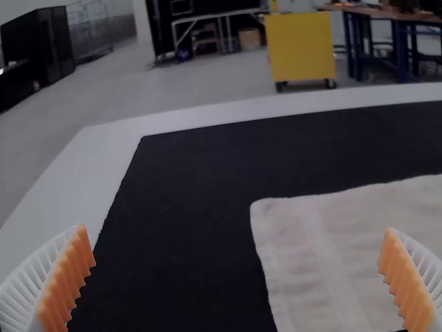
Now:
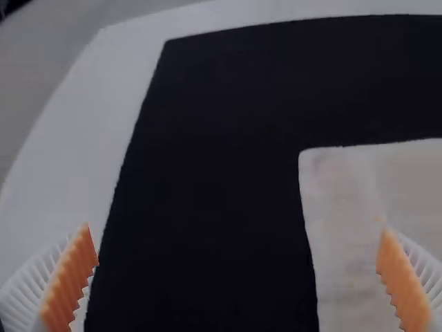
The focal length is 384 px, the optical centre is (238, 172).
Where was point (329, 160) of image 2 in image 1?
[276, 206]
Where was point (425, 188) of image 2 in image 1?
[360, 218]
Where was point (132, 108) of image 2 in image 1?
[113, 181]
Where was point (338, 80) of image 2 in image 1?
[287, 159]
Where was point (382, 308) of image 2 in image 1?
[326, 294]
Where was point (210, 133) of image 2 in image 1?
[179, 194]
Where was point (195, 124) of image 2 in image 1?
[167, 190]
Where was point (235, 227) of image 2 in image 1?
[197, 249]
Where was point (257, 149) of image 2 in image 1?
[217, 203]
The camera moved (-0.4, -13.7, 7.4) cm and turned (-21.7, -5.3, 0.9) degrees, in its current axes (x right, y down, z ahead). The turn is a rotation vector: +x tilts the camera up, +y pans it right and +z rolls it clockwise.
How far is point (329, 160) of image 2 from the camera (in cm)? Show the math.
Same point in image 1: (276, 206)
Lens distortion: small
Without the rotation = (276, 206) rotated by (21.7, 5.3, -0.9) degrees = (314, 56)
Disparity in y = 56 - 160 = -104 px
Pixels from centre = 56 - 172 = -116 px
Depth = (focal length · move down - pixels from centre · move ahead) / disparity = (384 · (-13.7) - (-116) · 7.4) / (-104) = (-5260.8 - (-858.4)) / (-104) = -4402.4 / (-104) = 42.3 cm
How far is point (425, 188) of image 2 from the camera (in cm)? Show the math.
Same point in image 1: (360, 218)
Lens distortion: too large to triangulate
Depth by eye ≈ 37.1 cm
